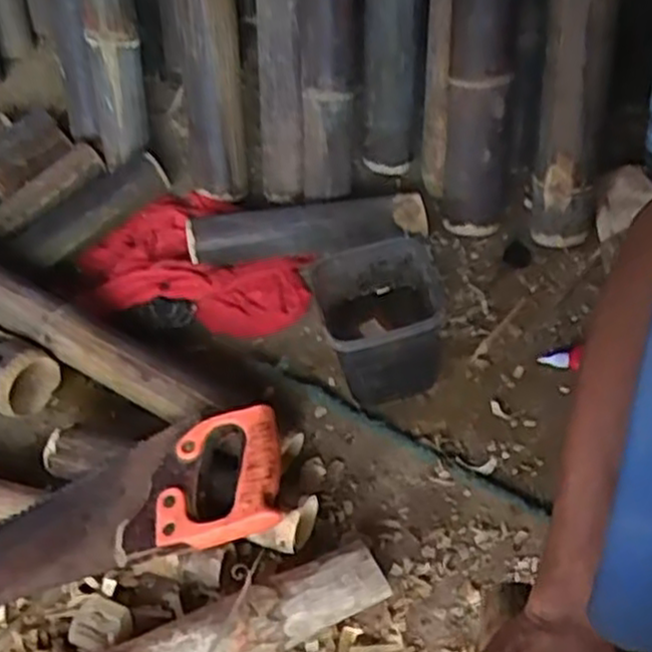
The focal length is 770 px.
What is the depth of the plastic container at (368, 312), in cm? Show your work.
Edge pixels: (361, 245), (412, 396)
True span ~ 15.8 cm
Span in the image = sqrt((412 - 361)**2 + (396 - 245)**2) = 159 px
Distance = focal length * true span / span in the image = 770 * 15.8 / 159 = 76.5 cm
